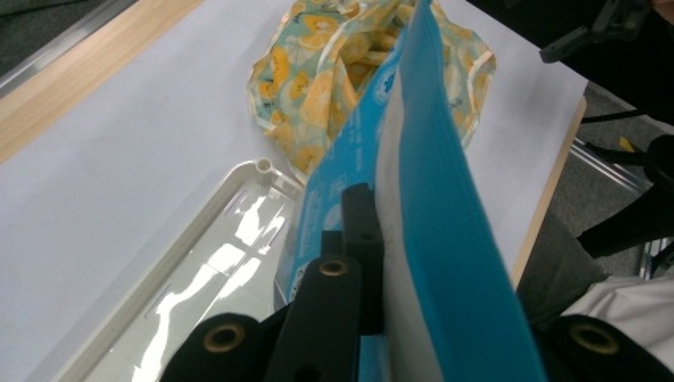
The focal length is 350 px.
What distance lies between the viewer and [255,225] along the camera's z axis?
1.174 feet

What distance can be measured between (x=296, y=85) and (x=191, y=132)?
13.3cm

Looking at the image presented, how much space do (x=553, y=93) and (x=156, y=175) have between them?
0.56 metres

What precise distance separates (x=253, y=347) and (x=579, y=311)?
1.922ft

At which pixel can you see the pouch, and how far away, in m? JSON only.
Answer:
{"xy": [412, 207], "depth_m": 0.083}

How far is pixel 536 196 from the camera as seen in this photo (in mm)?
446

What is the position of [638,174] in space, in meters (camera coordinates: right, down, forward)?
(1.306, -0.069, 1.472)

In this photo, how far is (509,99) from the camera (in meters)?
0.49

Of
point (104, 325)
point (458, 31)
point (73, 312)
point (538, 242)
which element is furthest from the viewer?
point (538, 242)

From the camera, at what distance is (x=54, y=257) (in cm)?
31.3

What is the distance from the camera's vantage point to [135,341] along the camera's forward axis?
305mm

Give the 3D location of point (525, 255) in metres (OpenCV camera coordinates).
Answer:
(0.235, 0.081, 0.424)

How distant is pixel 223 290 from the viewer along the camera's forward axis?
33.2cm

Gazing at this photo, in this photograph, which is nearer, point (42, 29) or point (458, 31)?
point (458, 31)

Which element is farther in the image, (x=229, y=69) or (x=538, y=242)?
(x=538, y=242)

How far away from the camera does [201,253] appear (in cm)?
33.8

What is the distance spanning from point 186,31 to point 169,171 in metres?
0.18

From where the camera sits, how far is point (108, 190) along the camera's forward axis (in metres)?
0.34
